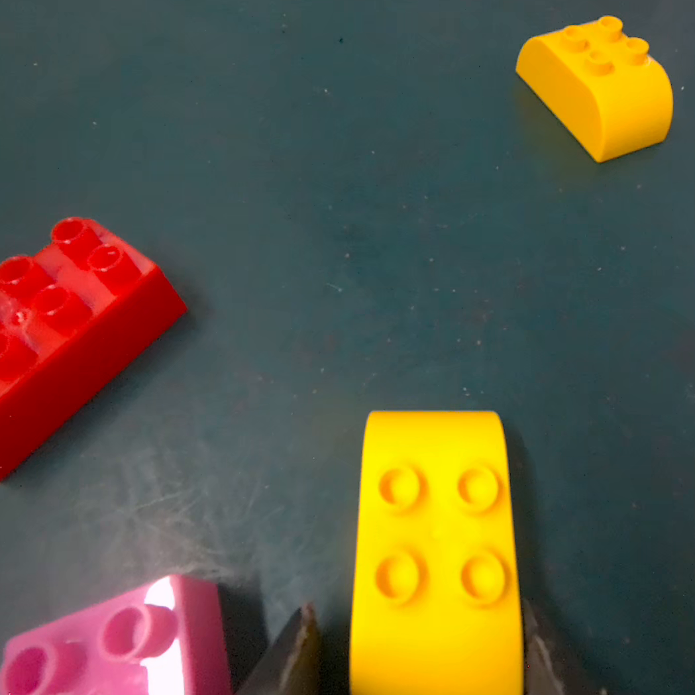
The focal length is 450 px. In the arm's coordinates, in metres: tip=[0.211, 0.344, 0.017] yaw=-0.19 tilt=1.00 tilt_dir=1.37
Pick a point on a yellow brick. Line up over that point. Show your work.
Yellow brick: at (435, 527)
Spot straight below the gripper: (408, 635)
Gap right in the picture ≈ 0.005 m
Gap up in the picture ≈ 0.018 m
Picture right, in the arm's axes = (cos(yaw), sin(yaw)) = (cos(-0.19), sin(-0.19)) = (0.982, -0.189)
Picture up, in the arm's axes = (-sin(yaw), cos(yaw)) = (0.189, 0.982)
Move = gap right × picture right + gap up × picture up = 0.005 × (0.982, -0.189) + 0.018 × (0.189, 0.982) = (0.008, 0.017) m
Target = tip + move = (0.211, 0.344) + (0.008, 0.017) = (0.219, 0.361) m
Length of the move = √(0.008² + 0.017²) = 0.019 m
Already lined up (within 0.02 m)? 0.019 < 0.02, so yes
